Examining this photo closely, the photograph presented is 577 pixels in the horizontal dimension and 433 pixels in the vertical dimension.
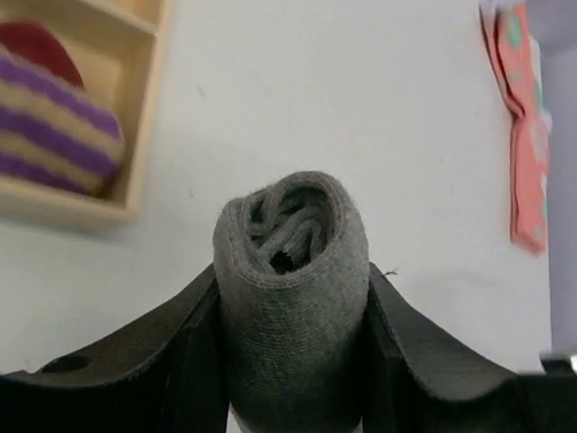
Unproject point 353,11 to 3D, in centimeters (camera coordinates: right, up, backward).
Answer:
(6.5, 20.4, -51.4)

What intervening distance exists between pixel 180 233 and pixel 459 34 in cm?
48.4

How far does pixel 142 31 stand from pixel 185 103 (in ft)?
0.229

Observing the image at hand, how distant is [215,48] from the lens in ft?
1.296

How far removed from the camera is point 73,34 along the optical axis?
1.022ft

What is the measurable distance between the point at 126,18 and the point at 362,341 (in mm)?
259

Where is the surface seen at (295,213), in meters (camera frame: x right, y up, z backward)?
(0.002, 0.001, -0.121)

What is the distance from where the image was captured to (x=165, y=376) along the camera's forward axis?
0.078 m

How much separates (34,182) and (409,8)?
1.550 feet

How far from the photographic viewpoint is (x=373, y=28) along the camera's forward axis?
20.95 inches

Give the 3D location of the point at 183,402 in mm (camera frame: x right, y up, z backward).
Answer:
(-17, -30, -86)

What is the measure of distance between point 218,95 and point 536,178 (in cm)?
51.7

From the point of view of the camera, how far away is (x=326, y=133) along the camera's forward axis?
0.465m

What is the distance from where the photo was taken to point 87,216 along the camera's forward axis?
28.4 centimetres

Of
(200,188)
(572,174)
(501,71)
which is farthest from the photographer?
(572,174)

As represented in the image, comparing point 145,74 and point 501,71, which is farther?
point 501,71

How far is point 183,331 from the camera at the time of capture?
0.304 feet

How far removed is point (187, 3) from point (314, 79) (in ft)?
0.427

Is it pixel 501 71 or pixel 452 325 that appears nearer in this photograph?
pixel 452 325

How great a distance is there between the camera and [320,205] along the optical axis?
120 millimetres

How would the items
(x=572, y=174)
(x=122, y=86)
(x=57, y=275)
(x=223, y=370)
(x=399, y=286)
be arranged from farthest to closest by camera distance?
(x=572, y=174) > (x=399, y=286) > (x=122, y=86) > (x=57, y=275) > (x=223, y=370)

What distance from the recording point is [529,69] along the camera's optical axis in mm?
744

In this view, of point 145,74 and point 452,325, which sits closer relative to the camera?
point 145,74
